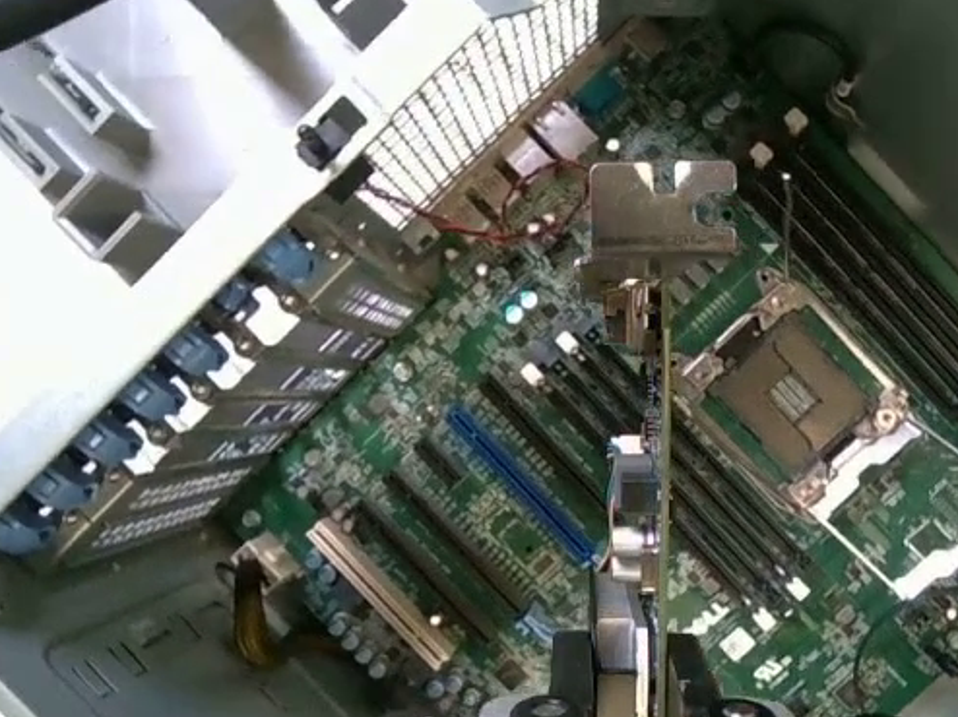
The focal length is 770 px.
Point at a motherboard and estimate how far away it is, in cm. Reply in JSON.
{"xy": [881, 477], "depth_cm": 34.3}
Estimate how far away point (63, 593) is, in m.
0.253
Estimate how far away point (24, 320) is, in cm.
37.2
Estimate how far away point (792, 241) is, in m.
0.338
